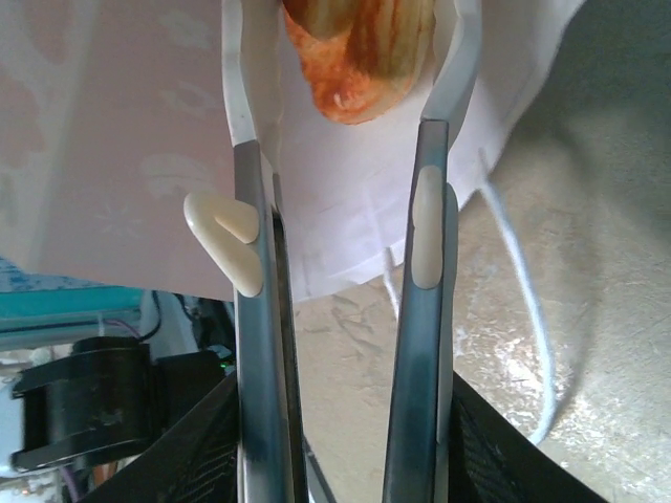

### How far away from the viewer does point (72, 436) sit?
10.5 in

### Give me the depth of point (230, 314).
15.0 in

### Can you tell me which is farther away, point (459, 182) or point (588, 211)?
Point (459, 182)

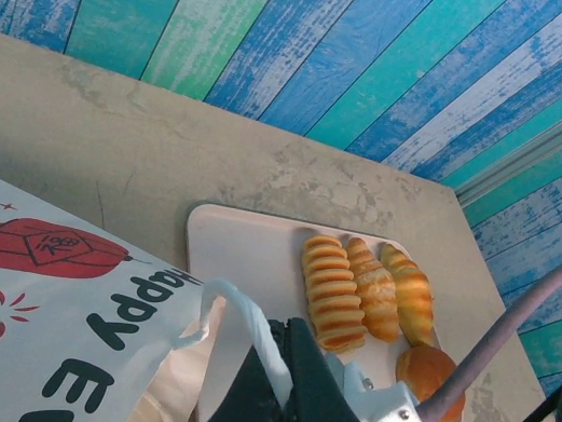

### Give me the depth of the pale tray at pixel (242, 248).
19.5 in

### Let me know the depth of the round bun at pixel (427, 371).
20.3 in

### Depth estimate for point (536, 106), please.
29.8 in

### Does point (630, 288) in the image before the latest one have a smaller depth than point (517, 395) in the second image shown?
Yes

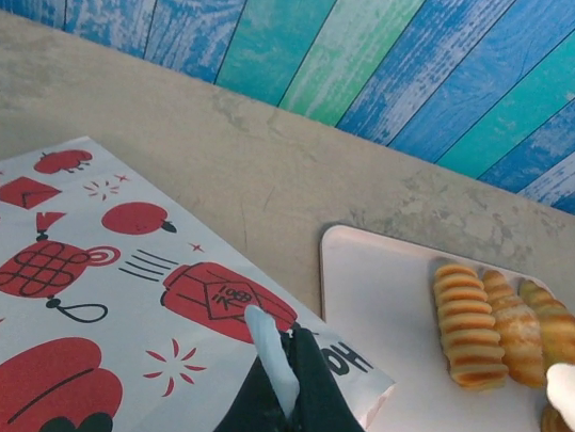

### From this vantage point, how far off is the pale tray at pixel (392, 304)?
18.6 in

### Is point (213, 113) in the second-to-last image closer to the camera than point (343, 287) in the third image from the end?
No

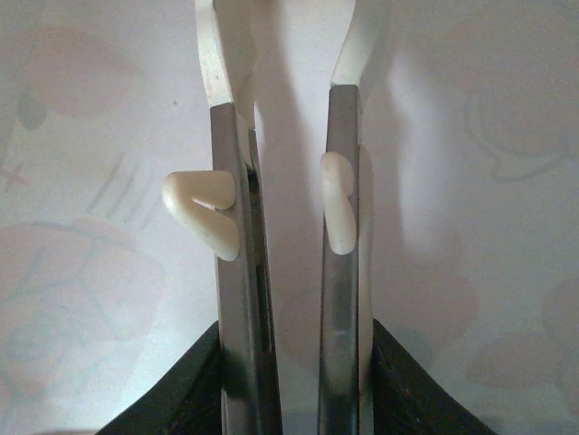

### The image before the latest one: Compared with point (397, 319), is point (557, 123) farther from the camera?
Yes

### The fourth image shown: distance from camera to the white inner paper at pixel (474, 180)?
4.9 in

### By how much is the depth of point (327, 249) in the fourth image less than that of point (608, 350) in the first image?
1.8 in

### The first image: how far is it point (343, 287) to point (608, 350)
5.6 in

